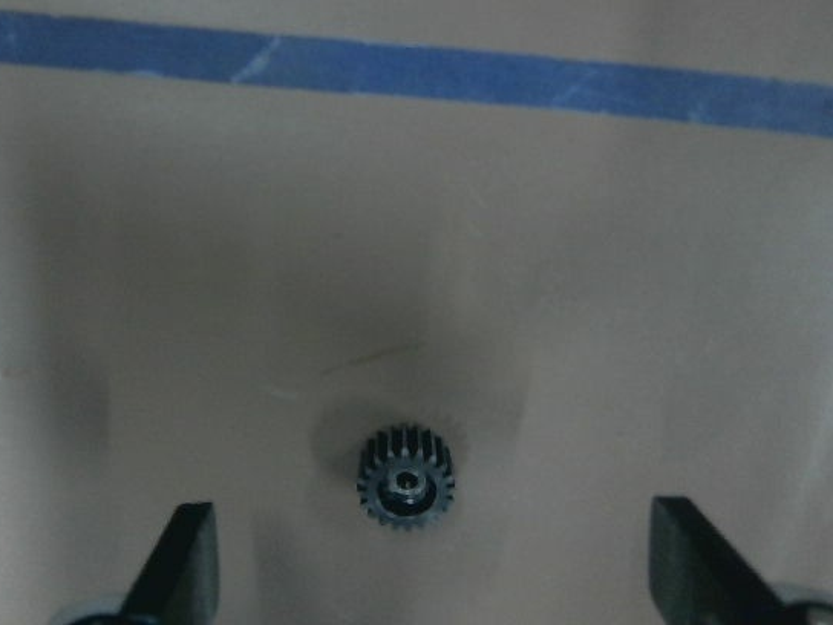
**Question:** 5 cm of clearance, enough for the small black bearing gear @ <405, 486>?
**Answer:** yes

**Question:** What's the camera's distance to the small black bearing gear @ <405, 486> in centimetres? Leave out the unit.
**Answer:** 16.1

